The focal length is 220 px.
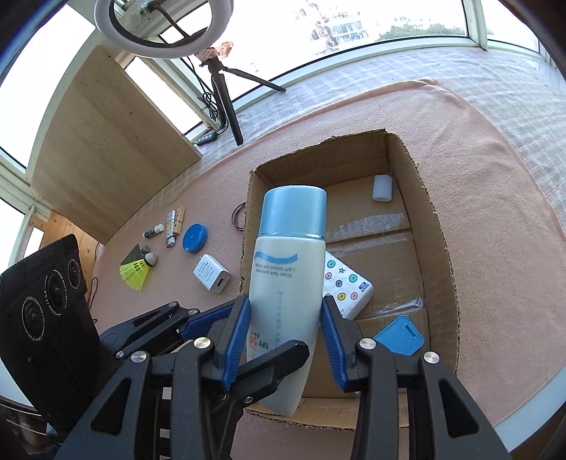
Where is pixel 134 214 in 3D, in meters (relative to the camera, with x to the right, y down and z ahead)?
(-0.447, -0.098, 0.542)

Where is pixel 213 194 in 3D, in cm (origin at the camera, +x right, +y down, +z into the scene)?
(-12.6, -9.4, 37.0)

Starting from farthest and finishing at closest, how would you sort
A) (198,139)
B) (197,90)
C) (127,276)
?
(198,139) > (197,90) > (127,276)

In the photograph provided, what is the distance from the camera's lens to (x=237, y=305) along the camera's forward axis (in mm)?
111

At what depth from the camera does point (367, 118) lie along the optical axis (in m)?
0.284

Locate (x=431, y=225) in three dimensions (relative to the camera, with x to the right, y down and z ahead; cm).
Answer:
(11.8, -1.8, 14.7)

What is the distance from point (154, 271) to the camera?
37.8 cm

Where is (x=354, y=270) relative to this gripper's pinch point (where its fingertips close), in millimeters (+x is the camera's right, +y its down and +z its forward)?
(70, -13, 84)

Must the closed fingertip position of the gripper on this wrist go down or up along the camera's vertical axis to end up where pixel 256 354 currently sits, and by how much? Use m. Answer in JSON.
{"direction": "down", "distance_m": 0.025}

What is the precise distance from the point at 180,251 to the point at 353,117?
1.211 feet

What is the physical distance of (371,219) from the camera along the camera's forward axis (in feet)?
0.725

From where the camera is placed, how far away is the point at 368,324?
0.611 feet

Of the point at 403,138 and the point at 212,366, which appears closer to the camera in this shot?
the point at 212,366

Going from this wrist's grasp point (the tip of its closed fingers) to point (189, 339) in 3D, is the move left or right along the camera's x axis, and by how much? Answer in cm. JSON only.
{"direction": "left", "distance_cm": 6.3}

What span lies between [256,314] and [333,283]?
0.300ft

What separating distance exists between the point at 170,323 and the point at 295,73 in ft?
1.876

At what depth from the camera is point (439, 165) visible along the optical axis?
20.8cm

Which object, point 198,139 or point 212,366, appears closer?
point 212,366

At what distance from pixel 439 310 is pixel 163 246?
0.446 meters

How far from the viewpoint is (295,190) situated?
12.2 cm

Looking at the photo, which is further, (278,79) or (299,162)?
(278,79)

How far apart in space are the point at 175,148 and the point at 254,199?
0.331 metres

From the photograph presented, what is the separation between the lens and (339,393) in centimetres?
17.3

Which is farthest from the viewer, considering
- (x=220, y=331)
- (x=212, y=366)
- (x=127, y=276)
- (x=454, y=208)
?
(x=127, y=276)

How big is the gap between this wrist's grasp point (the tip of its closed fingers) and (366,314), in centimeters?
10.3

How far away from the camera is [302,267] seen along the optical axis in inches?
4.56

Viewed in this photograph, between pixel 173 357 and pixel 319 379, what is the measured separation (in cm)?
16.3
